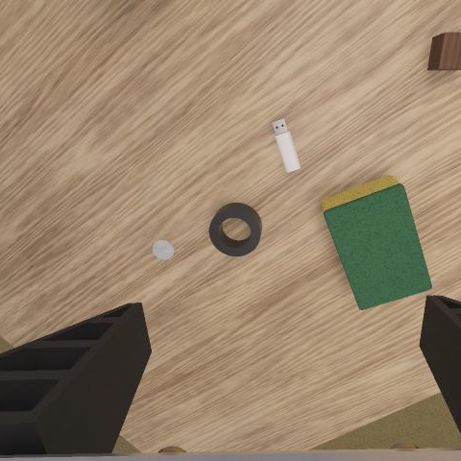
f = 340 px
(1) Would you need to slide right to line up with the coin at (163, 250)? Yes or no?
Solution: no
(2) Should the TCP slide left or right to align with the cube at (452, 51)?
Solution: I'm going with right.
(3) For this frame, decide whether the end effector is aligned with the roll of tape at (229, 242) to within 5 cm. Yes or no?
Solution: no
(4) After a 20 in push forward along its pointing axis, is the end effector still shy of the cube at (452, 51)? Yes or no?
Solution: no
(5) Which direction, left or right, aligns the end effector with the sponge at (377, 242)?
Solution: Right, judging by the image.
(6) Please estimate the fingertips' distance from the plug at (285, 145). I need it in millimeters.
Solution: Distance is 230 mm.
